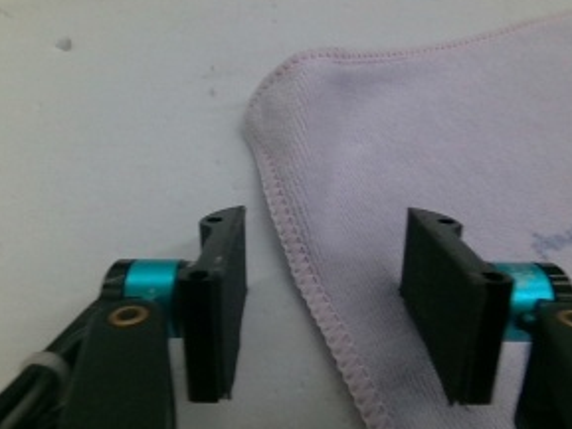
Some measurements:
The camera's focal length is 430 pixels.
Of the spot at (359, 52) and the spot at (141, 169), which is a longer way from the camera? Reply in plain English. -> It's the spot at (359, 52).
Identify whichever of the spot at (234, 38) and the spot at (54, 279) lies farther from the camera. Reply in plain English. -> The spot at (234, 38) is farther.
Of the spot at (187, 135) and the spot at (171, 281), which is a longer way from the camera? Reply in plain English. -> My answer is the spot at (187, 135).
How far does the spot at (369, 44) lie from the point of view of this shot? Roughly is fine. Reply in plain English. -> Looks like 17 centimetres.
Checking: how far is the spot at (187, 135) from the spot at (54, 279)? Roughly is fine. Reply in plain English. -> roughly 6 centimetres
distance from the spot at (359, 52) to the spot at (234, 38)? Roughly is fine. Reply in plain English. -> Around 5 centimetres.
